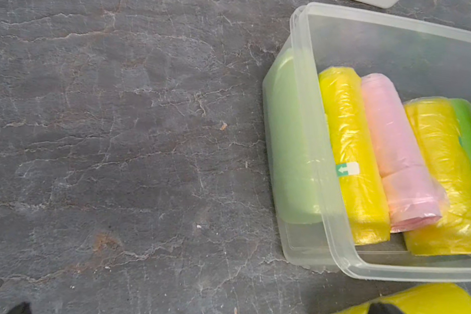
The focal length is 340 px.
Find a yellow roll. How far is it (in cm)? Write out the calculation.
Position in the image: (362, 191)
Opposite edges: (336, 67), (374, 243)
Span in the image = √((374 − 336)² + (243 − 67)²) = 180 px
Real span ≈ 14.7 cm
Depth = focal length × real span ÷ span in the image = 340 × 14.7 ÷ 180 = 27.8 cm
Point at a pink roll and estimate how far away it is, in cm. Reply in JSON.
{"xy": [412, 191], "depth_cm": 27.5}
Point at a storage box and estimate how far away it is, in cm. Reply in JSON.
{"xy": [436, 61], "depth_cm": 34.0}
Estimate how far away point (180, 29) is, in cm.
34.3
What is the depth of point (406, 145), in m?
0.298
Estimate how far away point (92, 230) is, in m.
0.251
